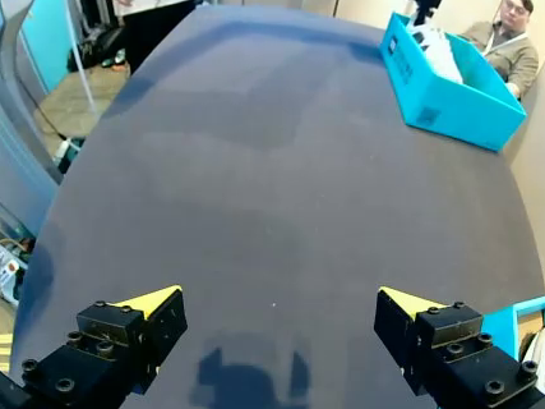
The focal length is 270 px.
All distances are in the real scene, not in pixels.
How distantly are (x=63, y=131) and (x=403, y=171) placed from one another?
204.6 cm

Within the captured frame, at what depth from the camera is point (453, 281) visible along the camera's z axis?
1.112 ft

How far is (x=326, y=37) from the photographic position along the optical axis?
2.271 feet

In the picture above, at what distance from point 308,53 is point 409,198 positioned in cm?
46.4

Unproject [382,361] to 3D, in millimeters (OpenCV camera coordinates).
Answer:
(139, 203, 283)

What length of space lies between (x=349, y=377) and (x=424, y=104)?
49.9 cm

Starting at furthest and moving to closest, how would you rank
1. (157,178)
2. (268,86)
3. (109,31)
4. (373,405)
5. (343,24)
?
(109,31) → (343,24) → (268,86) → (157,178) → (373,405)

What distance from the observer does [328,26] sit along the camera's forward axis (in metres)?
0.746

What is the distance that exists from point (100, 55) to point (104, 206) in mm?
2390

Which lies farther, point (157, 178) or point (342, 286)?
point (157, 178)

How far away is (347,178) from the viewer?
423mm

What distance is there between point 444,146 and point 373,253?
32.9 cm

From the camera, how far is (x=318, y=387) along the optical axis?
26.6 centimetres

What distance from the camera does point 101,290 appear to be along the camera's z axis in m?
0.301

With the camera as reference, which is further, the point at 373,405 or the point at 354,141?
the point at 354,141

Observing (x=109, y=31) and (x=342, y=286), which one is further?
(x=109, y=31)

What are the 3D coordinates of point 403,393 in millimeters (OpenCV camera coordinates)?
(169, 250, 258)

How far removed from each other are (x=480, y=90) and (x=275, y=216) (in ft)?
2.339

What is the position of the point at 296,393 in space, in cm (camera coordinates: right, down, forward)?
(2.7, 22.5, 26.2)

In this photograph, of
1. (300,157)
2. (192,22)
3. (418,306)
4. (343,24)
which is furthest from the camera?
(343,24)

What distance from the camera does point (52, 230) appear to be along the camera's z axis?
33.2 cm

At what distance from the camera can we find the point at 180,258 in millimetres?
338

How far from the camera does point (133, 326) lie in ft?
0.238
